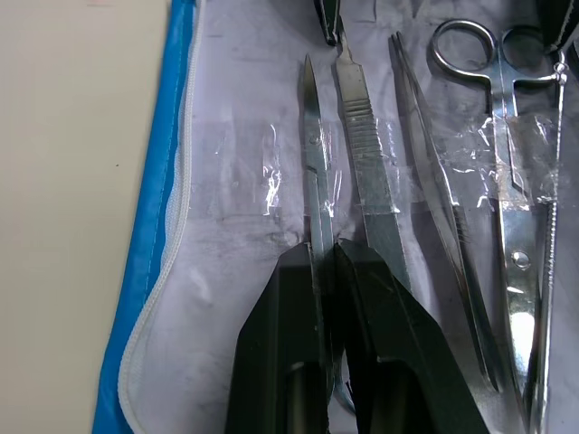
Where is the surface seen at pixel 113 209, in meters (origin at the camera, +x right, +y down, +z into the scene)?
(-0.058, -0.002, 0.117)

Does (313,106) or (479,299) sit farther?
(313,106)

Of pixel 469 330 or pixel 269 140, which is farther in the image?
pixel 269 140

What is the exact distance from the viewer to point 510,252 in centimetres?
9.6

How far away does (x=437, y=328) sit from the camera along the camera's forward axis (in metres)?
0.06

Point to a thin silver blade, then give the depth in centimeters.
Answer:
(315, 163), 11.2 centimeters

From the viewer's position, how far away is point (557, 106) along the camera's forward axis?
114mm

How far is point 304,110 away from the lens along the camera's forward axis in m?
0.12

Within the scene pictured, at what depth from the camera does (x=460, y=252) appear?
9.8 cm

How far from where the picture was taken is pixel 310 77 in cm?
12.3

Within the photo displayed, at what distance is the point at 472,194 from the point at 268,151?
6.2cm

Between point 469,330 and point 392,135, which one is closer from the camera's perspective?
point 469,330

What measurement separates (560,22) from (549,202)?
5.9 centimetres

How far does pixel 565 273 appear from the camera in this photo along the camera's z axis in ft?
0.31

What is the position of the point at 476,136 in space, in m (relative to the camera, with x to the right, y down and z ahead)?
(0.059, -0.025, 0.112)

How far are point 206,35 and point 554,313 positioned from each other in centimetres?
14.1

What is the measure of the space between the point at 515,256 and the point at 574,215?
23mm

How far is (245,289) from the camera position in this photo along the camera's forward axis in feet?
0.32
